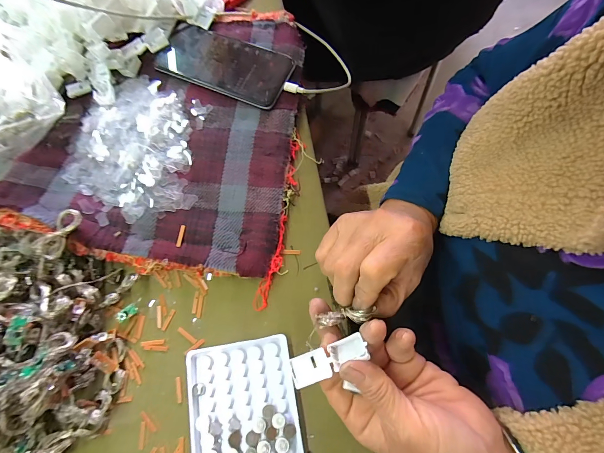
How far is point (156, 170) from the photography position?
0.326 metres

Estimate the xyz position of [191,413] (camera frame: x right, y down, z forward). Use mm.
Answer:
(-96, 163, 266)

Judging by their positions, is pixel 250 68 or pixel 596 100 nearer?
pixel 596 100

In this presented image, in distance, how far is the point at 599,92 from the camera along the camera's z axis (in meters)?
0.177

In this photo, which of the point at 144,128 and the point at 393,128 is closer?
the point at 144,128

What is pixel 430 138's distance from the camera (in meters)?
0.319

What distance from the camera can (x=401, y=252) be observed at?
0.200m

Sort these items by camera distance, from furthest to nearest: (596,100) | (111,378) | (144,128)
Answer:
(144,128), (111,378), (596,100)

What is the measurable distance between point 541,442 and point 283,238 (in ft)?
0.787

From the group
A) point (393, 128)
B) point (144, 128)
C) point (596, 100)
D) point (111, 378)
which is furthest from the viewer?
point (393, 128)

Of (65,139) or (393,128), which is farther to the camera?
(393,128)

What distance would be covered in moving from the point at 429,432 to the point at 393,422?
21 mm

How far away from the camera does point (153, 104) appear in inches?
13.86

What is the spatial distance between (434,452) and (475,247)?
0.145 metres

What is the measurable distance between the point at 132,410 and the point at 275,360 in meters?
0.138

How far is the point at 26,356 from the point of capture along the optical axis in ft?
0.882

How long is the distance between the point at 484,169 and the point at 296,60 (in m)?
0.252

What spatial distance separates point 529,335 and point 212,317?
26.5 cm

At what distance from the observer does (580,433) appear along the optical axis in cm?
16.8

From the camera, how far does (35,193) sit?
31.0 cm

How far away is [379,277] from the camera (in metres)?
0.196

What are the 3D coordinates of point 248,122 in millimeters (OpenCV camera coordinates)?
(-60, -117, 344)

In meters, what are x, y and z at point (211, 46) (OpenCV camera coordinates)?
(-0.110, -0.218, 0.370)
